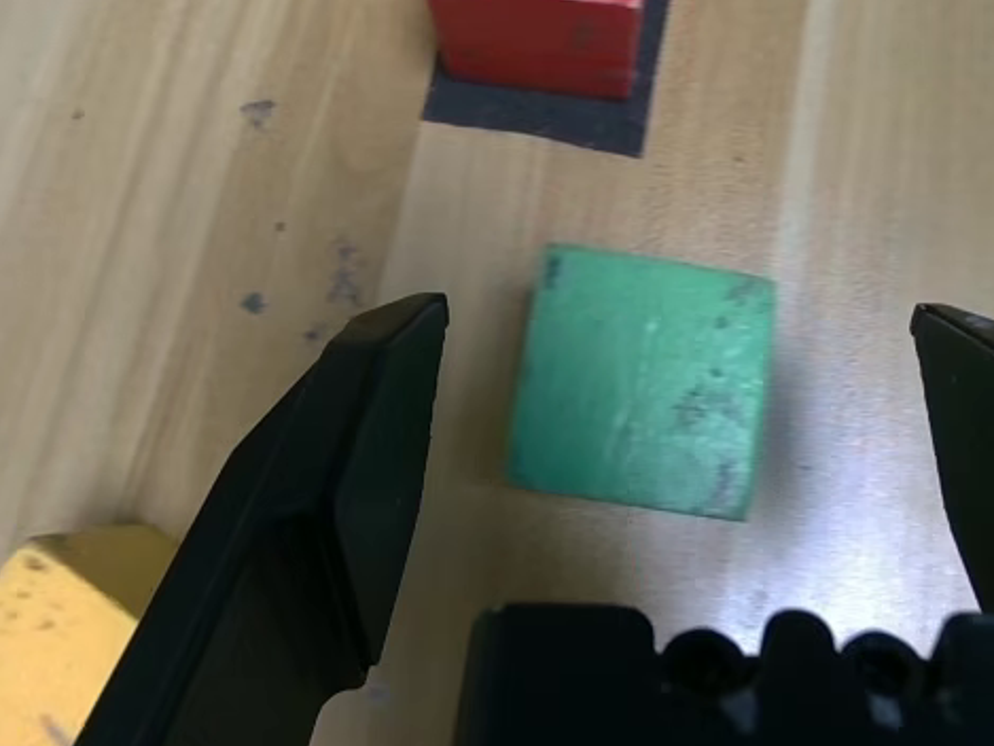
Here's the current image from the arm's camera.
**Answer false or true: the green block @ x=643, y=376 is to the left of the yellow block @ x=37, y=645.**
false

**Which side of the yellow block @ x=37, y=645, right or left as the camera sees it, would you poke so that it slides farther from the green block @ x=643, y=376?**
right

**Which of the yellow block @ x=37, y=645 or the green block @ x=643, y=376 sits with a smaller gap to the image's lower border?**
the yellow block

